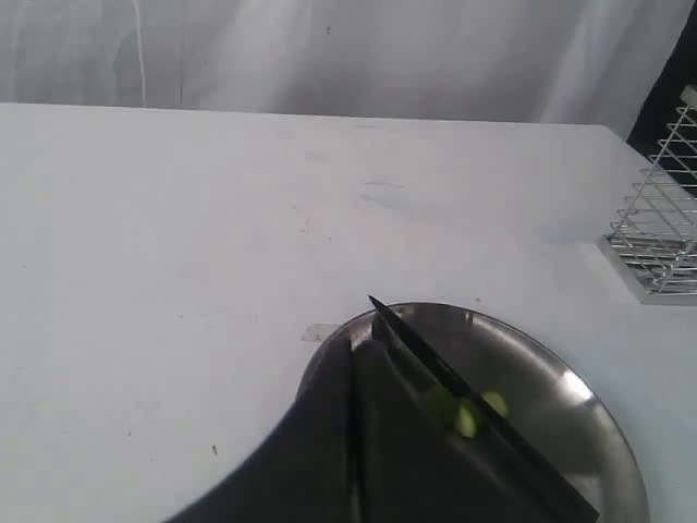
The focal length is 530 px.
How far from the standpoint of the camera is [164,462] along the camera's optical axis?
350mm

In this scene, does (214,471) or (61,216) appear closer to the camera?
(214,471)

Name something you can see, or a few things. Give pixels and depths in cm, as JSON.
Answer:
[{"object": "knife", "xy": [480, 425], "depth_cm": 39.6}, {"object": "holder", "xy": [663, 246], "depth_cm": 65.1}, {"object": "plate", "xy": [567, 393], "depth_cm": 43.3}]

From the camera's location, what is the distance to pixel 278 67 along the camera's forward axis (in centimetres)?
75.5

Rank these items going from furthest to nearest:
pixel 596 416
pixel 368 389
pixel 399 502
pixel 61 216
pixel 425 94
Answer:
pixel 425 94
pixel 61 216
pixel 596 416
pixel 368 389
pixel 399 502

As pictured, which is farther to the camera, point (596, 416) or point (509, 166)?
point (509, 166)

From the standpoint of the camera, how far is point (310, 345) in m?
0.451

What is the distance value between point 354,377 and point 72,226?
494 mm

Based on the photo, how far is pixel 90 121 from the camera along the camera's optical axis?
0.676 metres

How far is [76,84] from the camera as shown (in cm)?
69.5

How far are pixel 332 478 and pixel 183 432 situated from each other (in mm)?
337

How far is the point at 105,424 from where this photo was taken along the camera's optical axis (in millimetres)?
363

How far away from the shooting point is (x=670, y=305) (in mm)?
583

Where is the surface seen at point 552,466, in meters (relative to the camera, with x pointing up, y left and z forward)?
(-0.157, -0.141, 0.371)

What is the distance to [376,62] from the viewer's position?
79.3 centimetres

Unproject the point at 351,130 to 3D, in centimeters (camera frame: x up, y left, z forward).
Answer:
(15.7, -0.7, 78.4)

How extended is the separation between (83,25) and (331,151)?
33.7 centimetres

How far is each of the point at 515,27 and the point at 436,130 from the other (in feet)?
0.624
